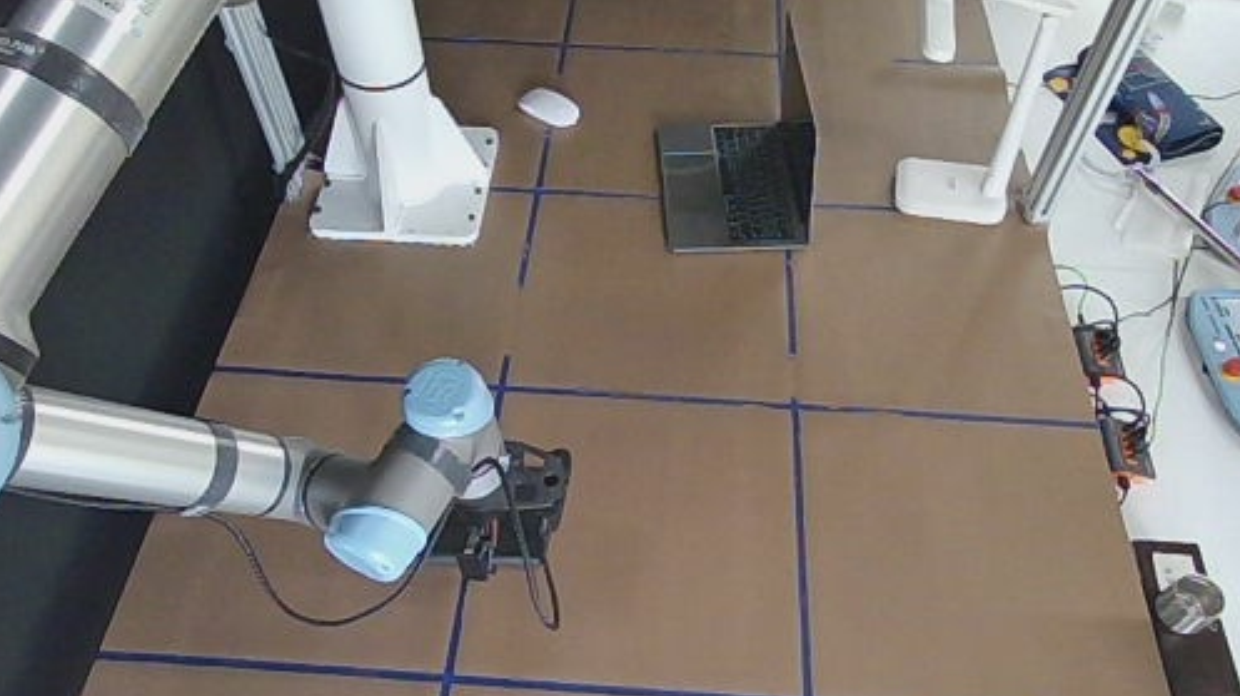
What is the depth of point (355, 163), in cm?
145.4
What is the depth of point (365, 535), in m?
0.763
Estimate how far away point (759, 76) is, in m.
1.665
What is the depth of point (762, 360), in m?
1.287
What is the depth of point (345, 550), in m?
0.766
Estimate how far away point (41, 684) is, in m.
1.101
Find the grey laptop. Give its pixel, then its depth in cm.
(752, 183), 149.3 cm
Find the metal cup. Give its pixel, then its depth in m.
(1193, 602), 1.092 m
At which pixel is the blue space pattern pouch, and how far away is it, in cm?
(1148, 116), 171.9 cm
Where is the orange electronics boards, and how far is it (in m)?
(1126, 435), 1.287 m
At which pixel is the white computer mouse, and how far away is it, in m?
(555, 108), 1.568 m
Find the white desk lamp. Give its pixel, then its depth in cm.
(924, 190), 145.3 cm
